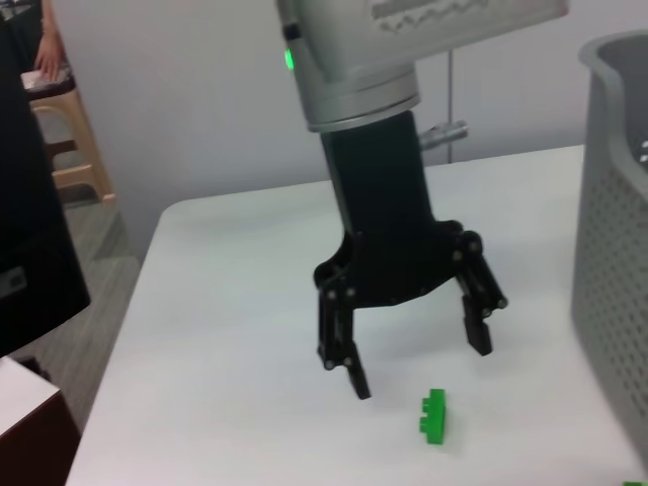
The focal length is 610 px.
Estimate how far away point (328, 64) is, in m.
0.264
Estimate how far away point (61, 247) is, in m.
0.665
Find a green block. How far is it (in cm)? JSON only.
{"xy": [434, 415], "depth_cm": 37.2}
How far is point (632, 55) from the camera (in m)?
0.370
